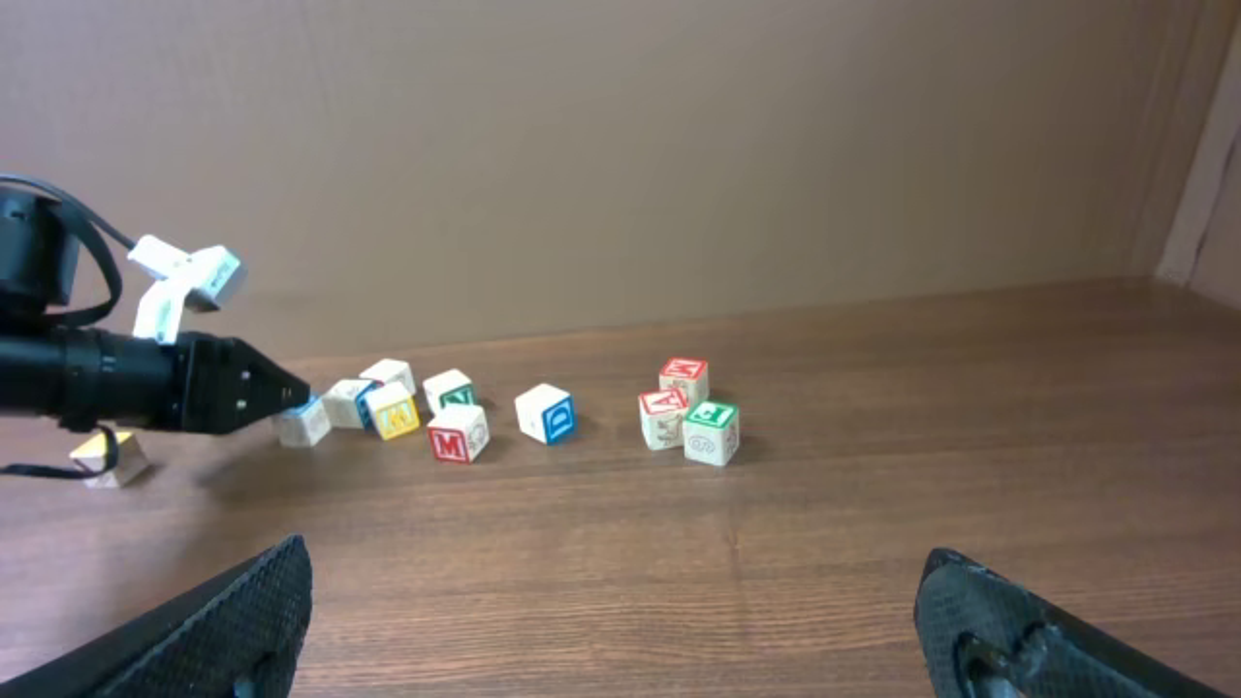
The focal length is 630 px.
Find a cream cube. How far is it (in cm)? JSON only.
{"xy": [545, 404], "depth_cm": 45.7}
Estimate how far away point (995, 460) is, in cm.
39.6
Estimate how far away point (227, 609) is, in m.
0.075
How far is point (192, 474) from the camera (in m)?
0.474
